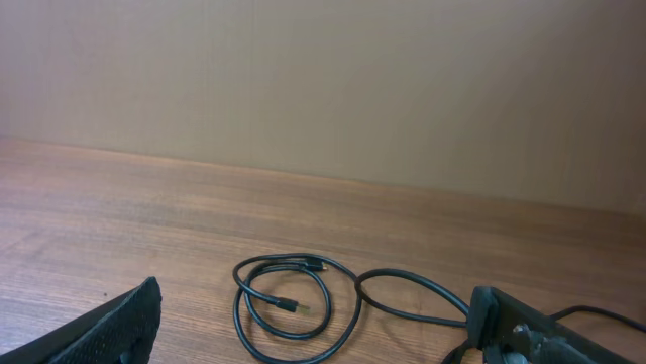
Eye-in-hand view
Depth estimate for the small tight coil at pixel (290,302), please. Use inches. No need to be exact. Roughly 12 in from the viewpoint.
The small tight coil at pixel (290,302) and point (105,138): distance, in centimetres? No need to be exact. Looks like 59 cm.
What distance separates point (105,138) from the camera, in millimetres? Looks like 671 mm.
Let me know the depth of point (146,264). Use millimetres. Roughly 376 mm from the viewpoint.
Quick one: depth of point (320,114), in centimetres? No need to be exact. It's 60 cm away.
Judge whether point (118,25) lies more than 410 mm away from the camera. Yes
